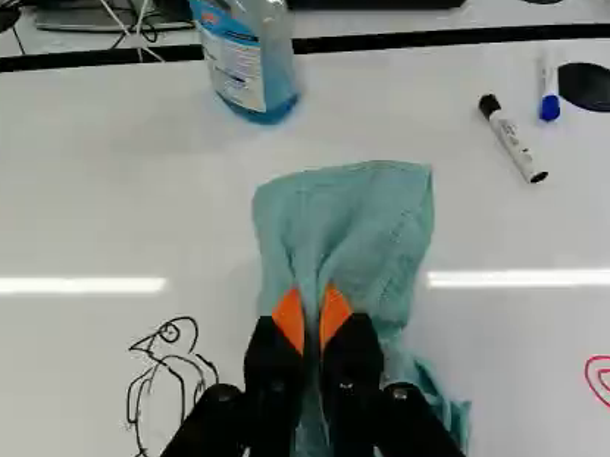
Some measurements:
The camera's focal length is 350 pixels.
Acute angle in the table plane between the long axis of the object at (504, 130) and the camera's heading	9 degrees
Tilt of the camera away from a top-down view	32 degrees
